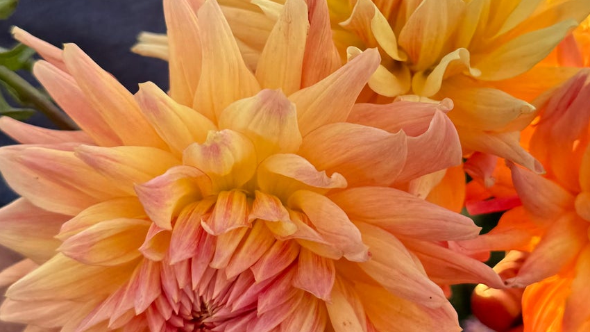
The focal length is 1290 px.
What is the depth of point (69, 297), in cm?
44.9
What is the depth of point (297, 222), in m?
0.441
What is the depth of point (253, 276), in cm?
44.3
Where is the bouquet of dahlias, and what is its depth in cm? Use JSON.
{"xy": [359, 198], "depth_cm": 44.0}
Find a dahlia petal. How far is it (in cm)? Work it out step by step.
Position in the image: (403, 214)
Opposite edges: (334, 196), (477, 232)
Apparent size = √((477 - 334)² + (232 - 196)²) = 147 px
True size ≈ 5.0 cm
Depth = focal length × true size / apparent size = 1290 × 5.0 / 147 = 43.9 cm
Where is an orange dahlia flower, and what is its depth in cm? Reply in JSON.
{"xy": [235, 248], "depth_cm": 43.9}
